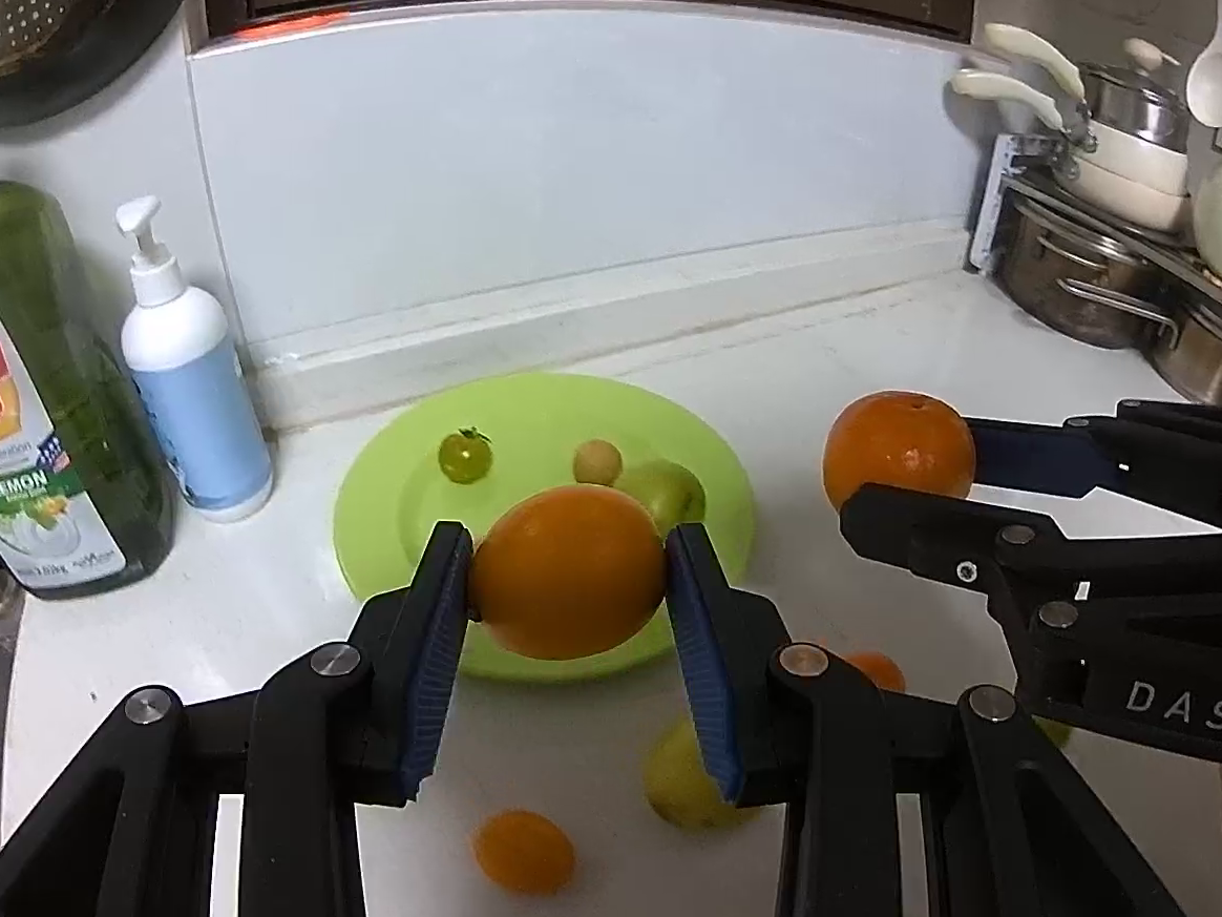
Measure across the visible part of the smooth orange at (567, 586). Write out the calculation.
True span ≈ 3.2 cm
Edges: (567, 486), (567, 660)
Span in pixels = 660 - 486 = 174 px
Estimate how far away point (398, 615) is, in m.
0.09
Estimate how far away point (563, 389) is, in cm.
41.7
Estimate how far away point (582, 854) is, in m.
0.20
